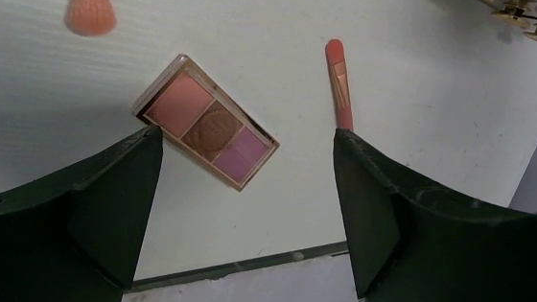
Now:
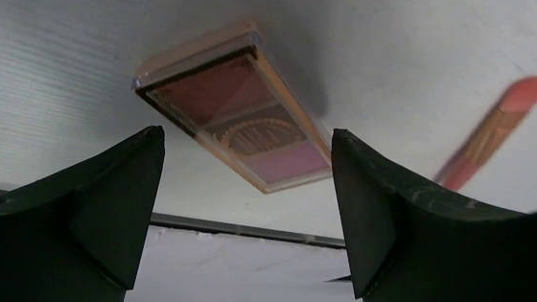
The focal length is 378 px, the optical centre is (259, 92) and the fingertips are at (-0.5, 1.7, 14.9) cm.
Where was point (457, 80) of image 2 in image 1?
[298, 55]
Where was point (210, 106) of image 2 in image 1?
[178, 115]
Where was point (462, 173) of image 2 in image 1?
[344, 116]
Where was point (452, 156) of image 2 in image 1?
[334, 109]
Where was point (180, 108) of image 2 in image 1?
[163, 123]
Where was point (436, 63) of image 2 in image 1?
[282, 49]
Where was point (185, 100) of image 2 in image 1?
[163, 115]
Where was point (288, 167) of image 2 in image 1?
[243, 156]
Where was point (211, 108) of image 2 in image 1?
[179, 117]
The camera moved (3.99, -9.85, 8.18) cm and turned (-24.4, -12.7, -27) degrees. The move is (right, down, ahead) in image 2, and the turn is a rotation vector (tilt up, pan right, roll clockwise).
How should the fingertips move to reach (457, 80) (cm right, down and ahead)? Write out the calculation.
In image 1: (298, 55)
Lens distortion: small
With the camera's turn undone = (298, 55) rotated by (24.4, 12.7, 27) degrees = (454, -77)
Parallax in y = -77 − 80 = -157 px
Pixels from centre = -77 − 92 = -169 px
Depth = (focal length × move down − pixels from centre × move ahead) ÷ parallax = (378 × (-9.85) − (-169) × 8.18) ÷ (-157) = (-3723.3 − (-1382.42)) ÷ (-157) = -2340.88 ÷ (-157) = 14.9 cm
Right of the camera = (x − centre x) × depth ÷ focal length = (457 − 259) × 14.9 ÷ 378 = 7.8 cm
Down from the camera = (y − centre y) × depth ÷ focal length = (80 − 92) × 14.9 ÷ 378 = -0.5 cm
Offset = (right, down, depth) − fingertips = (7.8, -0.5, 14.9) − (-0.5, 1.7, 14.9) = (8.3, -2.2, 0.0) cm
Would closing now pinch that exact spot? no
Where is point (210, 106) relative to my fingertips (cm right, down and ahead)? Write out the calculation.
In image 1: (178, 115)
Lens distortion: small
With the camera's turn undone = (178, 115) rotated by (24.4, 12.7, 27) degrees = (296, -68)
Parallax in y = -68 − 106 = -174 px
Pixels from centre = -68 − 92 = -160 px
Depth = (focal length × move down − pixels from centre × move ahead) ÷ parallax = (378 × (-9.85) − (-160) × 8.18) ÷ (-174) = (-3723.3 − (-1308.8)) ÷ (-174) = -2414.5 ÷ (-174) = 13.9 cm
Right of the camera = (x − centre x) × depth ÷ focal length = (210 − 259) × 13.9 ÷ 378 = -1.8 cm
Down from the camera = (y − centre y) × depth ÷ focal length = (106 − 92) × 13.9 ÷ 378 = 0.5 cm
Offset = (right, down, depth) − fingertips = (-1.8, 0.5, 13.9) − (-0.5, 1.7, 14.9) = (-1.3, -1.2, -1.0) cm
Would closing now pinch that exact spot? maybe
